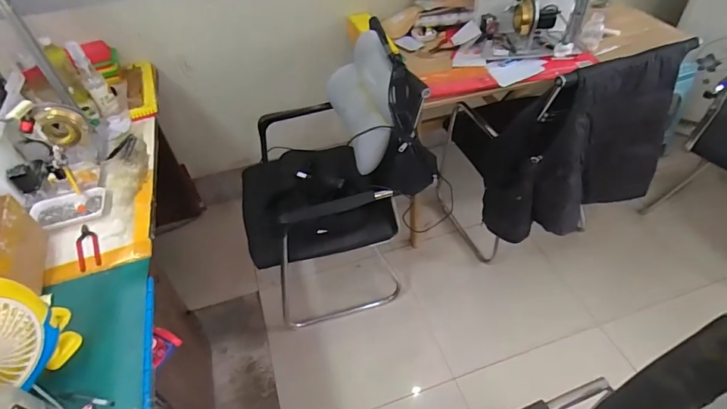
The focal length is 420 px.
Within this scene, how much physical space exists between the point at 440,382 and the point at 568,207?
0.72 m

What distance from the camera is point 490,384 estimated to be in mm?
1456

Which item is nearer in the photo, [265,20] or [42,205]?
[42,205]

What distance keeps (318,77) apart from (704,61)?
170.7cm

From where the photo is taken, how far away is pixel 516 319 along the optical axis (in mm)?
1677

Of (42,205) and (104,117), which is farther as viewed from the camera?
(104,117)

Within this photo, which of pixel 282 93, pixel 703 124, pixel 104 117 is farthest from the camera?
pixel 282 93

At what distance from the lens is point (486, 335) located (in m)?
1.62

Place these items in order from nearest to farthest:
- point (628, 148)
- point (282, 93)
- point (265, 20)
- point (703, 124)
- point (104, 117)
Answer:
point (628, 148) < point (104, 117) < point (703, 124) < point (265, 20) < point (282, 93)

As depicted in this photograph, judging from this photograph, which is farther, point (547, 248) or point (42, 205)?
point (547, 248)

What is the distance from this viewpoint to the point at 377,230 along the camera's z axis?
1362 millimetres

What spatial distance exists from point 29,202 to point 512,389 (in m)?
1.54

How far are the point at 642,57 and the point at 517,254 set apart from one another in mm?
855

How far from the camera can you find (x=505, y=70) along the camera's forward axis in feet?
4.72

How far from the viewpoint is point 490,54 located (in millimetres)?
1482

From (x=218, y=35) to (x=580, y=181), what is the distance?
1421 millimetres

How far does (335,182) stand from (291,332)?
0.59 meters

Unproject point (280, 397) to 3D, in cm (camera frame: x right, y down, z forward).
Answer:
(-28.4, 66.0, 145.4)

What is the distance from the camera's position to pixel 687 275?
1639mm

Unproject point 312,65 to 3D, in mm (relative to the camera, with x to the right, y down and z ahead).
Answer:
(-227, -617, 1885)

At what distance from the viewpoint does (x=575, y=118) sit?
1087 mm

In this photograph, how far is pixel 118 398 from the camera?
0.75 metres

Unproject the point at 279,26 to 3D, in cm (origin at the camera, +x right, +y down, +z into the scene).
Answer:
(-34.9, -74.1, 177.2)
